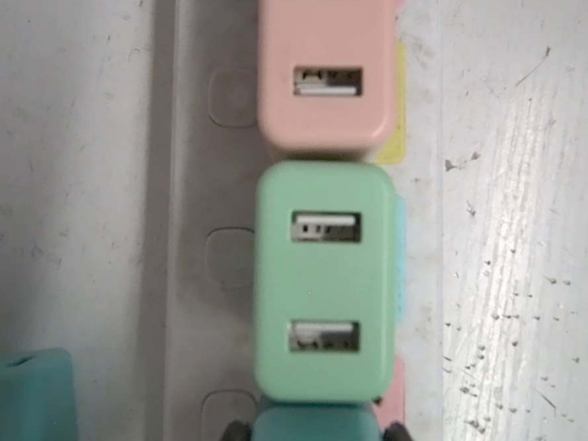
Is the light green plug located at column 324, row 204's width under 4.8 centimetres?
Answer:
yes
How far back from the lens is the light green plug located at column 324, row 204?
Answer:
roughly 8.0 centimetres
